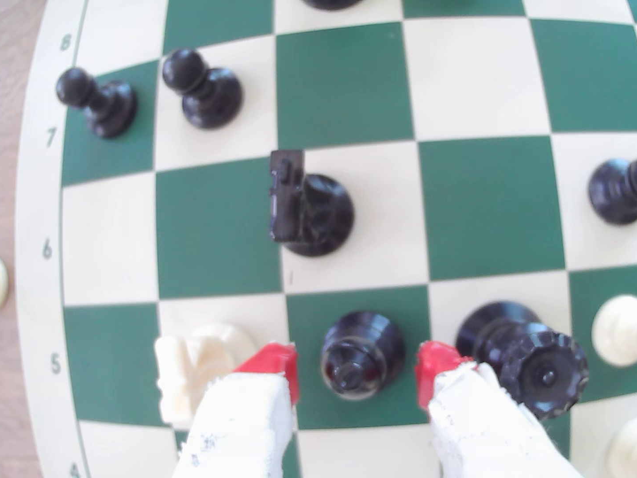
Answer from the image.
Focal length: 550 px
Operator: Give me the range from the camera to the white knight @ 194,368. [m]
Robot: It's about 0.114 m away.
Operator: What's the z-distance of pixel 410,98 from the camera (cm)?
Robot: 14.2 cm, roughly.
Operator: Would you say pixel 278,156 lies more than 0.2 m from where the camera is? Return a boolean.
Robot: False
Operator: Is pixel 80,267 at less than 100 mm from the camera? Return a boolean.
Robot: False
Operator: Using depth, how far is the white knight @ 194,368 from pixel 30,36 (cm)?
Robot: The distance is about 15.3 cm.
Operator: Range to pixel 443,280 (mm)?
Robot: Depth: 136 mm.
